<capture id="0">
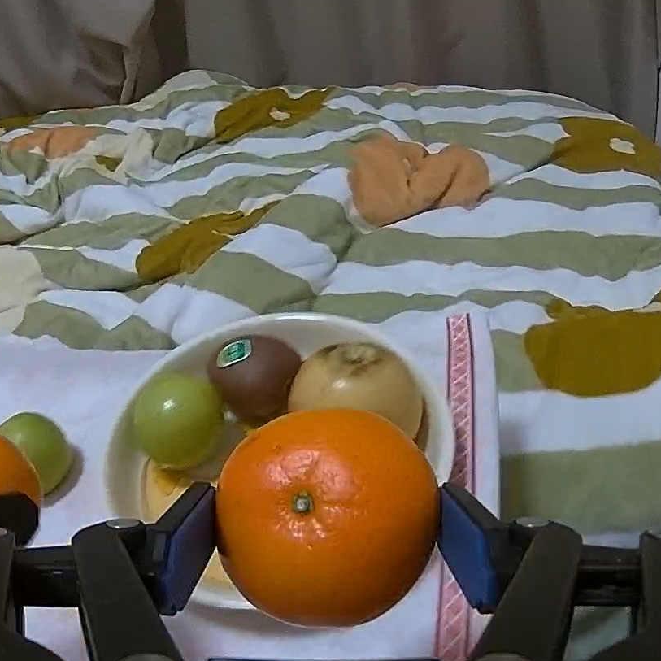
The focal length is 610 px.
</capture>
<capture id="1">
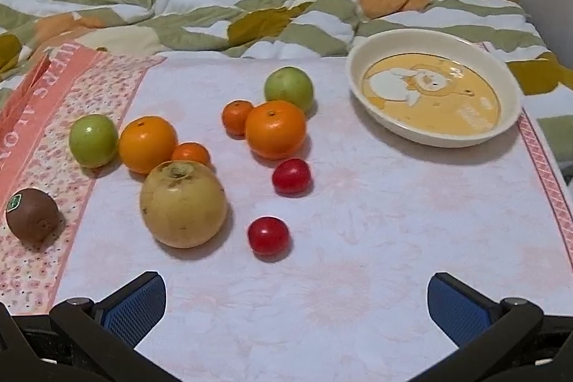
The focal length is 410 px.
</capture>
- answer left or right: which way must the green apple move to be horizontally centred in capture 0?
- Right.
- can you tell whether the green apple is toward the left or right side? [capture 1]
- Left.
